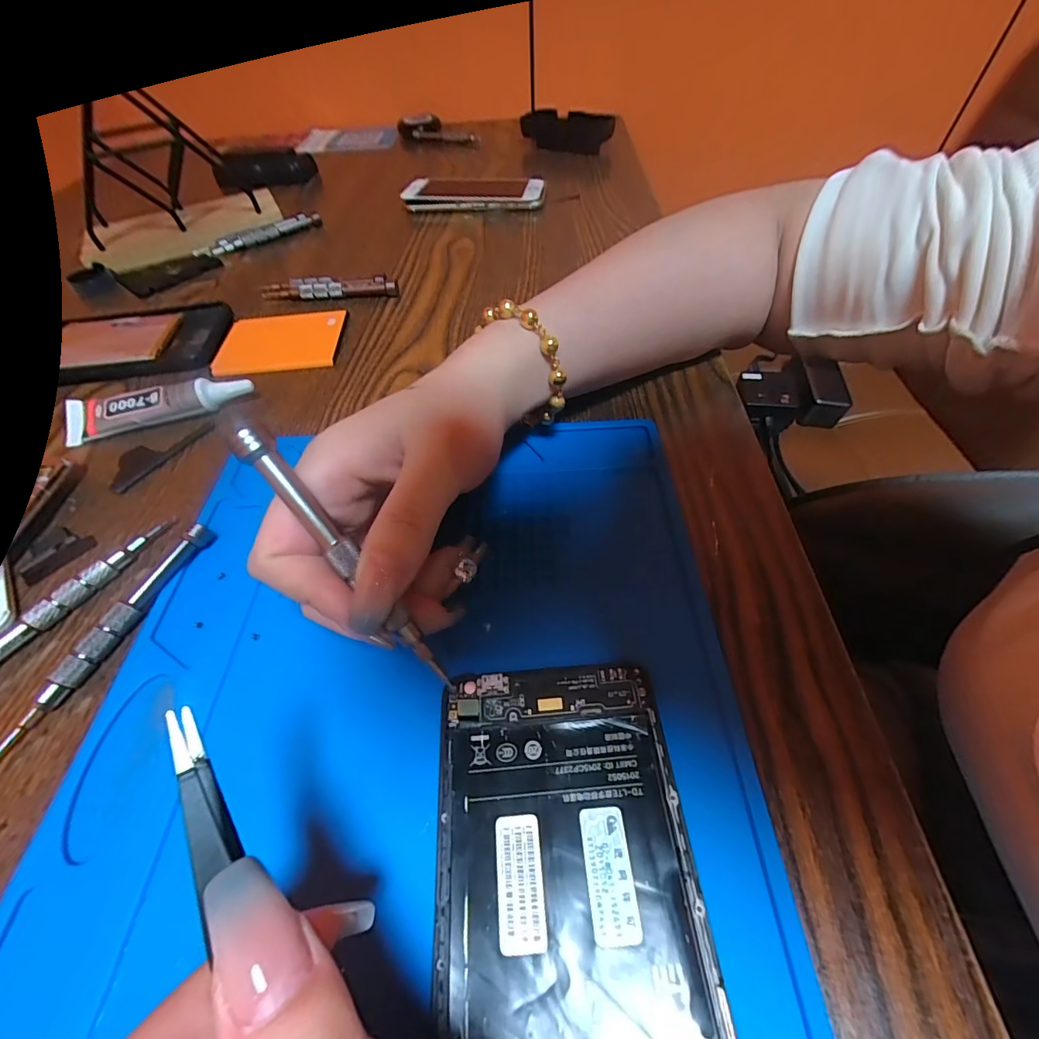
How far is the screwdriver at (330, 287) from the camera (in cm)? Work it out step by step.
Opposite edges: (261, 290), (399, 286)
True span across the view: about 10.7 cm
Apparent span = sqrt((399 - 261)^2 + (290 - 286)^2) = 138 px
Focal length: about 450 px
Distance from the camera = focal length * true span / apparent span = 450 * 10.7 / 138 = 34.9 cm
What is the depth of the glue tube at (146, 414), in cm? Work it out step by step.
Opposite edges: (63, 426), (250, 380)
True span across the view: about 11.2 cm
Apparent span = sqrt((250 - 63)^2 + (426 - 380)^2) = 193 px
Distance from the camera = focal length * true span / apparent span = 450 * 11.2 / 193 = 26.1 cm
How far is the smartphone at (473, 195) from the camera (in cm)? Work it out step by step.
Opposite edges: (400, 195), (545, 195)
True span across the view: about 14.5 cm
Apparent span = 545 - 400 = 145 px
Distance from the camera = focal length * true span / apparent span = 450 * 14.5 / 145 = 45.0 cm
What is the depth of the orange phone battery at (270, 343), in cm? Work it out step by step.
Opposite edges: (217, 351), (340, 339)
True span across the view: about 8.5 cm
Apparent span = sqrt((340 - 217)^2 + (351 - 339)^2) = 124 px
Distance from the camera = focal length * true span / apparent span = 450 * 8.5 / 124 = 30.8 cm
